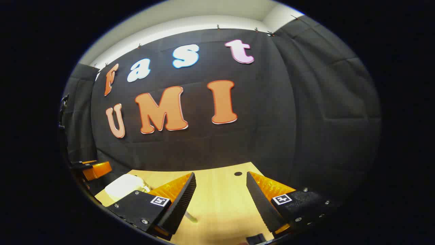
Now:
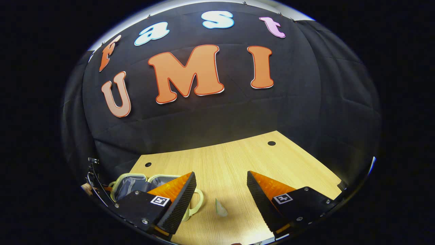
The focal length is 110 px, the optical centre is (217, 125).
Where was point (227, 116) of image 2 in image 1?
[193, 147]
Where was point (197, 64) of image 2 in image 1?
[166, 105]
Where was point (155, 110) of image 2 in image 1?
[141, 137]
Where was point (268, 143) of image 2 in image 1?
[235, 173]
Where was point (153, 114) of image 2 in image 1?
[139, 140]
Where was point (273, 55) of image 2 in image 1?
[236, 87]
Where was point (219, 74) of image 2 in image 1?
[183, 113]
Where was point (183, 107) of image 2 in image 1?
[159, 138]
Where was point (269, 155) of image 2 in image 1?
[227, 185]
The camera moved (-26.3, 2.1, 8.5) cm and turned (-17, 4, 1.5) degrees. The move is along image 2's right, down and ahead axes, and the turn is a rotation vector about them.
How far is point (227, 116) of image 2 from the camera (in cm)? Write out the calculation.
In image 1: (193, 147)
Lens distortion: small
With the camera's turn undone = (193, 147) rotated by (17, -4, -1.5) degrees = (185, 115)
Parallax in x = 185 - 227 = -42 px
Pixels from centre = 185 - 217 = -32 px
Depth = (focal length × move right - pixels from centre × move ahead) / parallax = (110 × (-26.3) - (-32) × 8.5) / (-42) = (-2893 - (-272)) / (-42) = -2621 / (-42) = 62.4 cm
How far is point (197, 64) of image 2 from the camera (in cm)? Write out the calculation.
In image 1: (166, 105)
Lens distortion: too large to triangulate
Depth ≈ 44.2 cm
